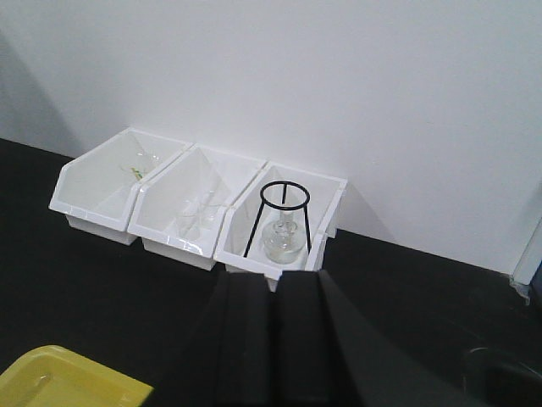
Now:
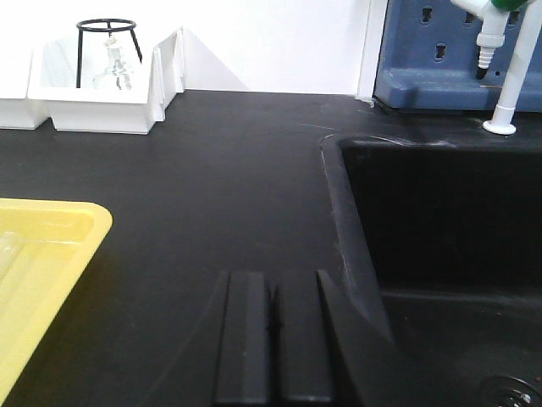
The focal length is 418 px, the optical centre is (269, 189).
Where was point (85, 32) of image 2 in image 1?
[265, 206]
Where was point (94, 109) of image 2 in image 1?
hidden
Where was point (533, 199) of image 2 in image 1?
out of view
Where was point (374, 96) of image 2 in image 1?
[532, 285]
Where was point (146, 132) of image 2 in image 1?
hidden
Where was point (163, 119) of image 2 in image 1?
hidden
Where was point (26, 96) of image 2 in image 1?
[212, 256]
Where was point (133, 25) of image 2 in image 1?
[306, 198]
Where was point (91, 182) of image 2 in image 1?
hidden
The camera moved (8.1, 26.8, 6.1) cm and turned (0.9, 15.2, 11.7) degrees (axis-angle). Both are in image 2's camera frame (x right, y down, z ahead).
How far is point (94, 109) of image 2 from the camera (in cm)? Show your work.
In image 1: hidden, so can't triangulate
Depth ≈ 56.5 cm
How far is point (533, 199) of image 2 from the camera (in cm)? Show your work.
In image 1: out of view, so can't triangulate
Depth ≈ 60.8 cm
